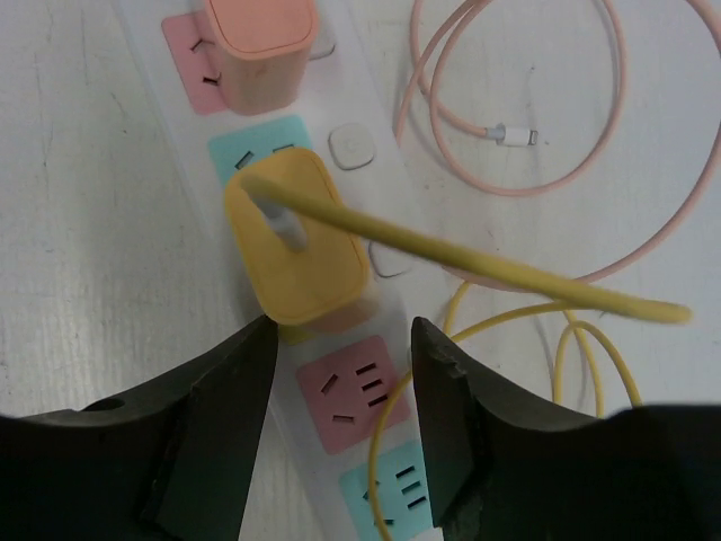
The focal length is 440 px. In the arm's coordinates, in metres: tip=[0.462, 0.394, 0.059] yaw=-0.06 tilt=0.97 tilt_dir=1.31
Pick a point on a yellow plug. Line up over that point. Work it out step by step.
Yellow plug: pixel (327, 284)
Where the gripper would land: (323, 321)
Offset right in the picture: about -0.011 m
Offset up in the picture: about 0.013 m
Picture right, in the arm's axes = (cos(yaw), sin(yaw)) = (cos(-0.06), sin(-0.06)) = (0.998, -0.060)
Picture up, in the arm's axes = (-sin(yaw), cos(yaw)) = (0.060, 0.998)
Move = offset right * picture right + offset up * picture up = -0.011 * (0.998, -0.060) + 0.013 * (0.060, 0.998) = (-0.010, 0.014) m
Goal = tip + move = (0.462, 0.394) + (-0.010, 0.014) = (0.452, 0.408) m
Length of the move = sqrt((-0.010)^2 + 0.014^2) = 0.017 m
Lined up already (within 0.02 m)? 0.017 < 0.02, so yes
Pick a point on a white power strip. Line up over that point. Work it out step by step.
White power strip: pixel (339, 96)
Where the gripper would land: (323, 321)
Offset right in the picture: about 0.006 m
Offset up in the picture: about 0.096 m
Picture right, in the arm's axes = (cos(yaw), sin(yaw)) = (cos(-0.06), sin(-0.06)) = (0.998, -0.060)
Picture up, in the arm's axes = (-sin(yaw), cos(yaw)) = (0.060, 0.998)
Move = offset right * picture right + offset up * picture up = 0.006 * (0.998, -0.060) + 0.096 * (0.060, 0.998) = (0.012, 0.095) m
Goal = tip + move = (0.462, 0.394) + (0.012, 0.095) = (0.474, 0.489) m
Length of the move = sqrt(0.012^2 + 0.095^2) = 0.096 m
Lined up already (within 0.02 m)? 0.096 >= 0.02, so no
